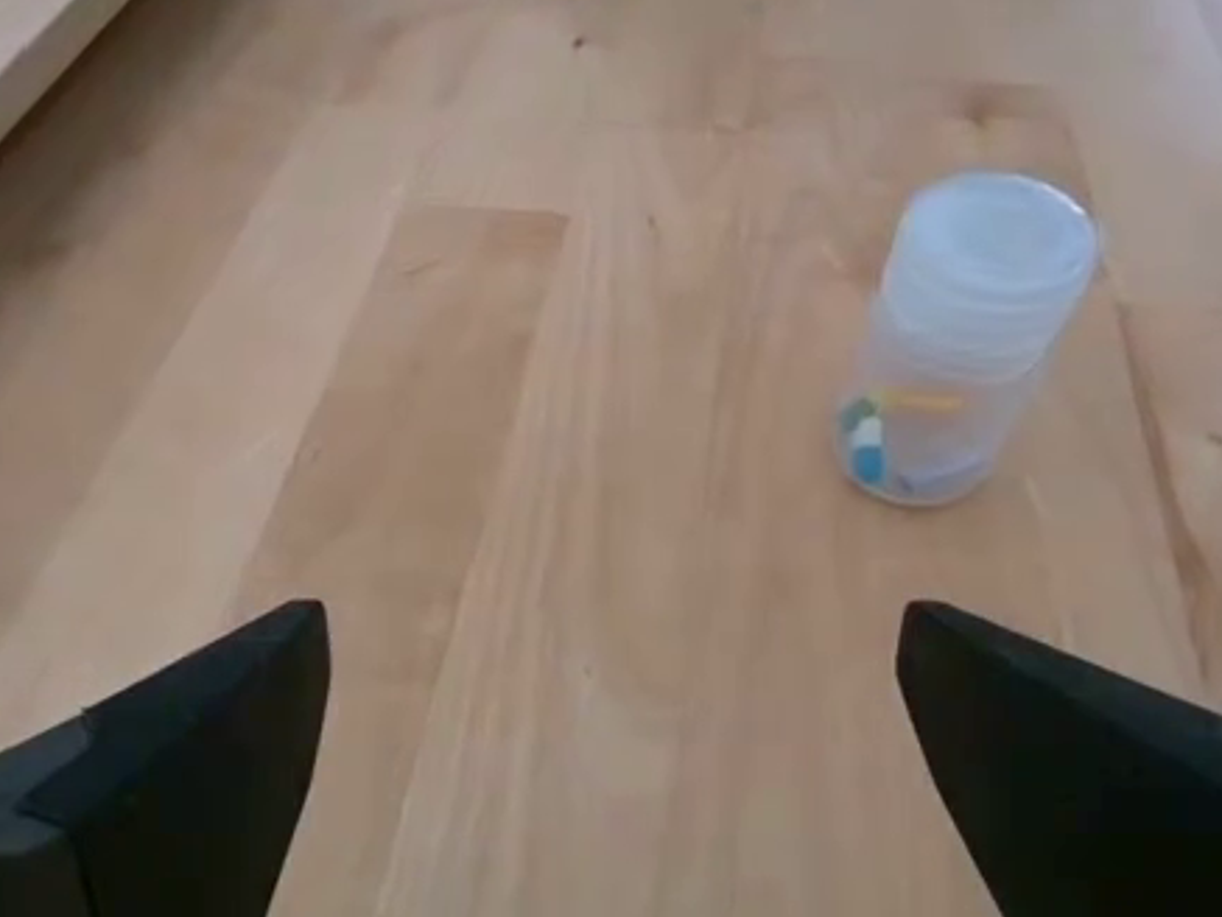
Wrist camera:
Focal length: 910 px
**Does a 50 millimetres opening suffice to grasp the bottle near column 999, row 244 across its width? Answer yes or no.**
yes

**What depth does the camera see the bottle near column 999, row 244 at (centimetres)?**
15.0 centimetres

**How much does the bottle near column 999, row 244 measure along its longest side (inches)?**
2.6 inches

